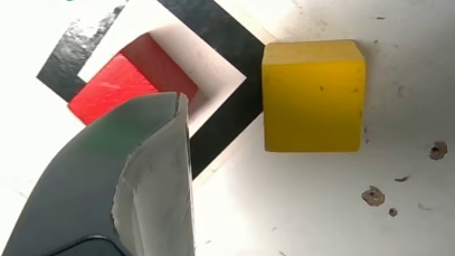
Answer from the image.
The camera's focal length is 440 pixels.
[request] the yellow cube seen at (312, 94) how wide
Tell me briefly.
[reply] The physical width of the yellow cube seen at (312, 94) comes out to 1.6 inches.
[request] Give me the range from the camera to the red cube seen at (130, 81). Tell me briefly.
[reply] In camera coordinates, the red cube seen at (130, 81) has a depth of 7.6 inches.
